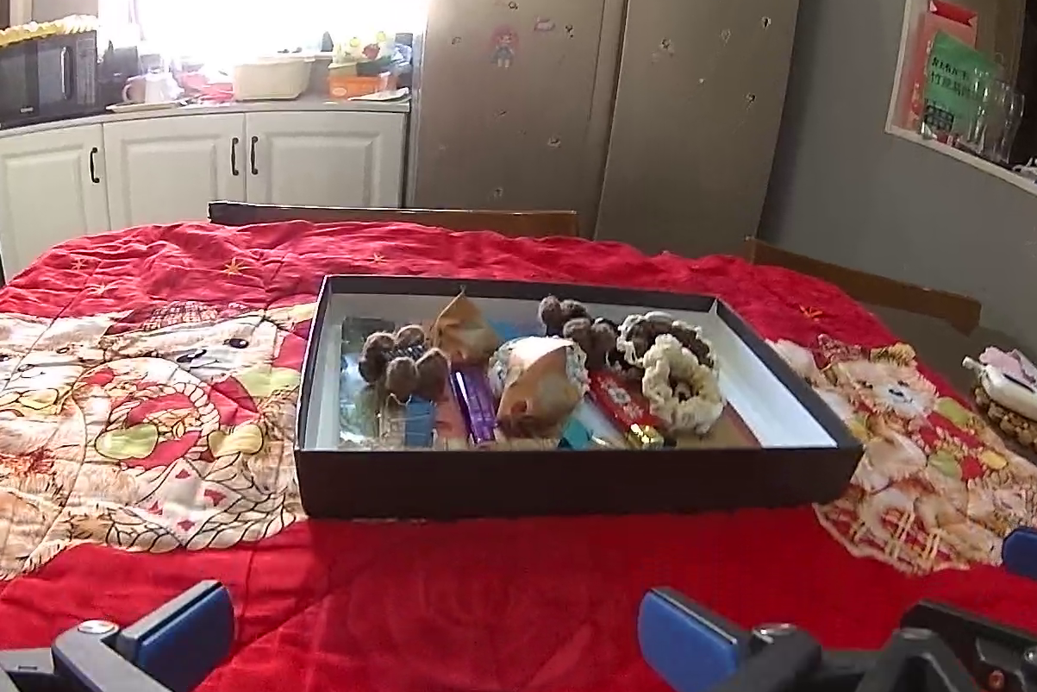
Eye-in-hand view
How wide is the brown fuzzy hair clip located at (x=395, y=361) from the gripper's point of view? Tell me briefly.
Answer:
I'd say 0.055 meters.
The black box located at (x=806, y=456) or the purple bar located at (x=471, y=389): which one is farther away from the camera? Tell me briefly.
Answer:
It's the purple bar.
